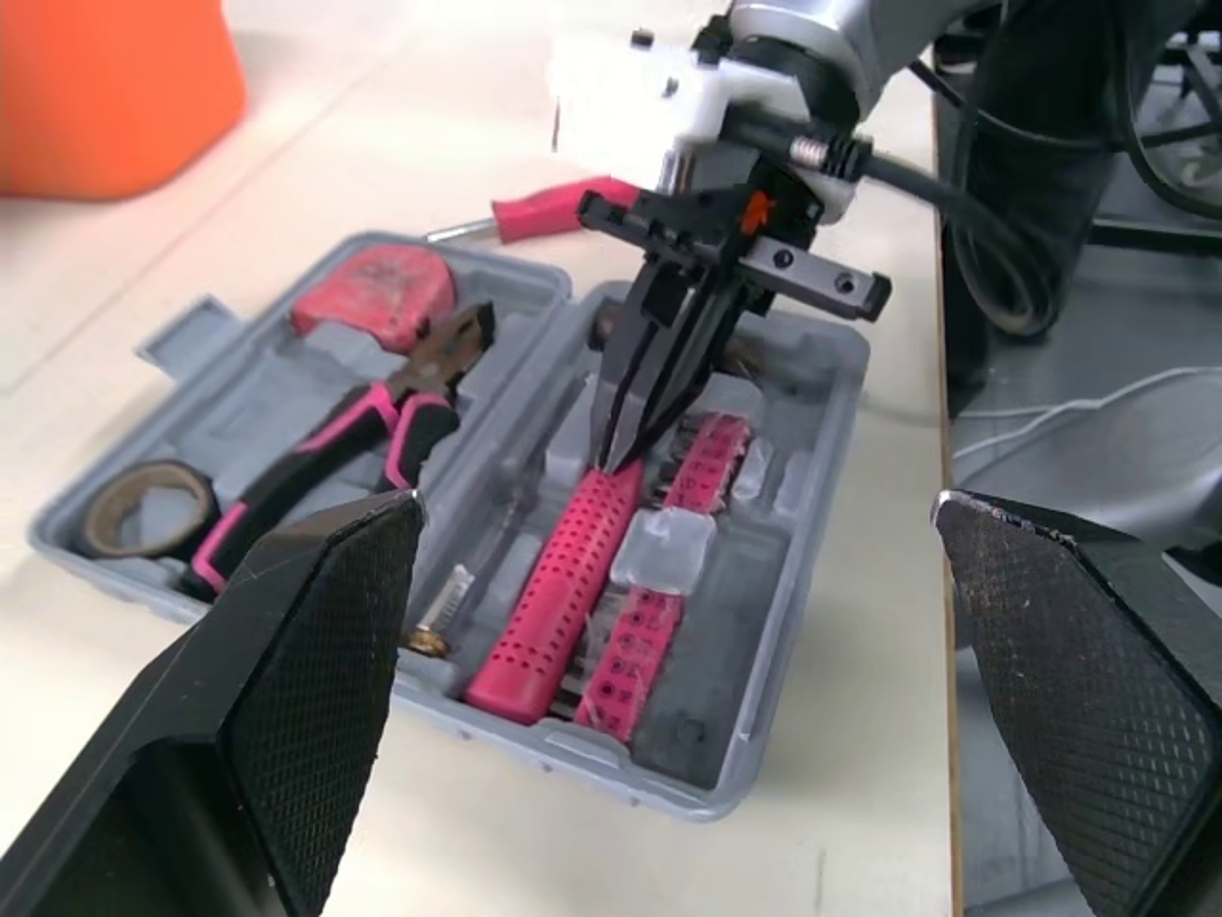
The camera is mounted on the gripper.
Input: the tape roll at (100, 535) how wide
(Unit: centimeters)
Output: 4.3 centimetres
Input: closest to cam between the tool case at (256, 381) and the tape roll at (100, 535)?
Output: the tape roll
